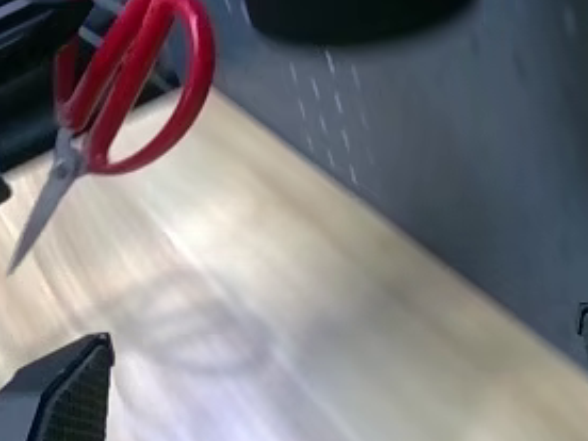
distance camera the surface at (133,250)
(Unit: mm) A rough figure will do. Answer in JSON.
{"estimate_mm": 520}
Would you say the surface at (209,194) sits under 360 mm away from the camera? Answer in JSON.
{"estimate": false}
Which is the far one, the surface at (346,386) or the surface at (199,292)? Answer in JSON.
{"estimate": "surface at (199,292)"}
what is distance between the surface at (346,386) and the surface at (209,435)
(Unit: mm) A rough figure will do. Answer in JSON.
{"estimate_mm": 71}
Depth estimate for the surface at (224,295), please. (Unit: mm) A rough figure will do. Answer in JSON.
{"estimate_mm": 477}
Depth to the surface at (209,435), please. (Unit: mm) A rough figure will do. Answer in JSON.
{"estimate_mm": 400}
